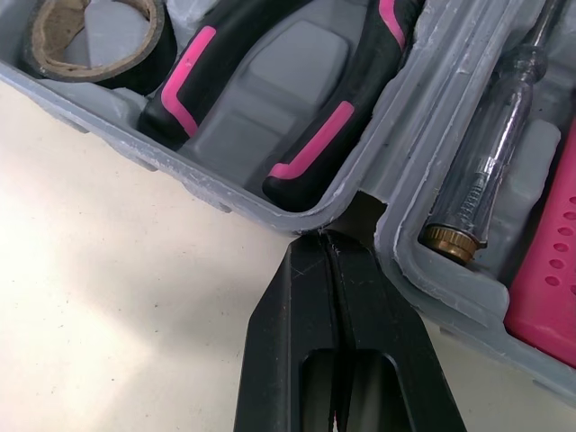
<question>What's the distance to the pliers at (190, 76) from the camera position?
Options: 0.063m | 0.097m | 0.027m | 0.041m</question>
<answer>0.097m</answer>
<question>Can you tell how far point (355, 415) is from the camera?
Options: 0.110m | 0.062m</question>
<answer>0.062m</answer>
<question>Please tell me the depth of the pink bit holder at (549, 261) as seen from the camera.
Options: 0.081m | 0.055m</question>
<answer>0.081m</answer>
